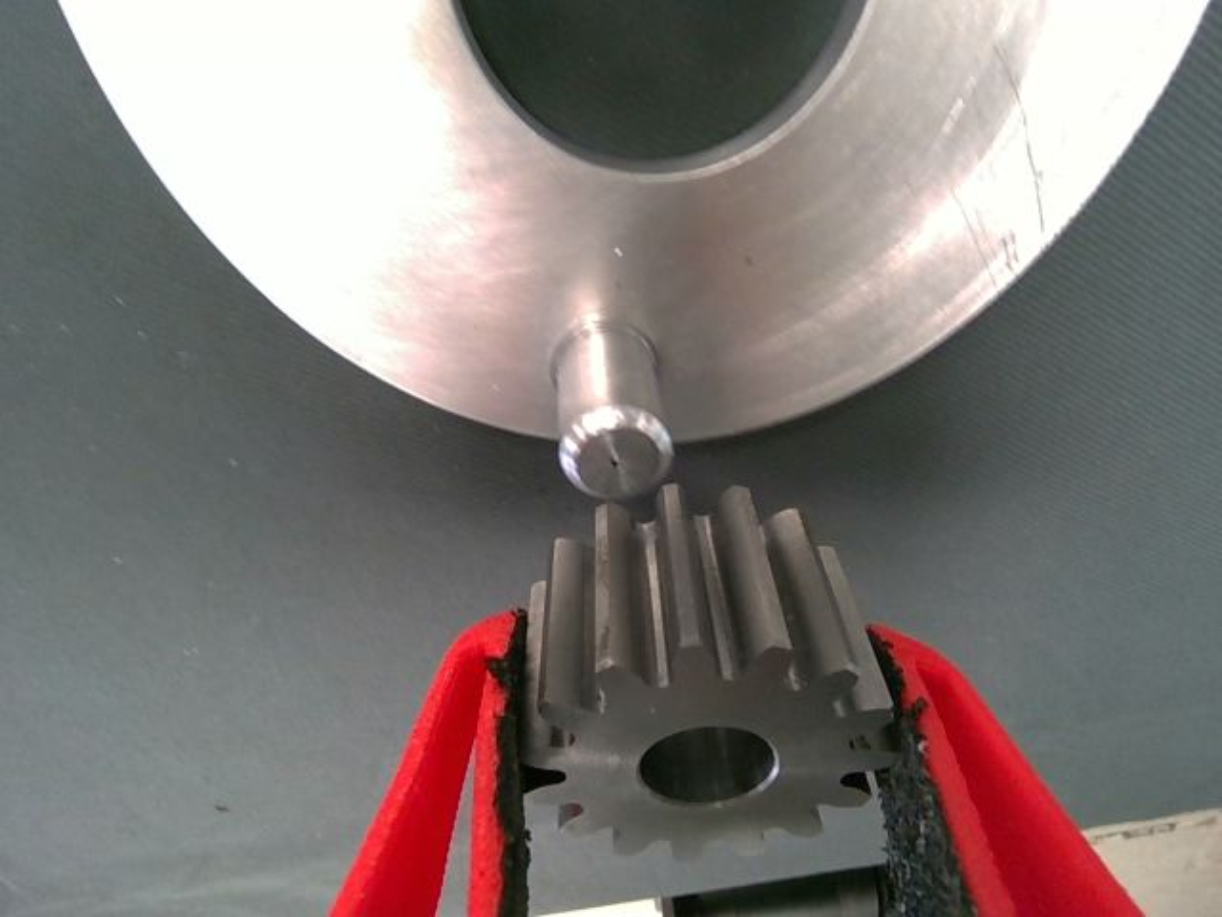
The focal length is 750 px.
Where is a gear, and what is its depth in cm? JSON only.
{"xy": [707, 698], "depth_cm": 7.5}
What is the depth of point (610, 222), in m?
0.101
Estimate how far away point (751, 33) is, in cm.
9.5
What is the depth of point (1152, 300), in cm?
12.4
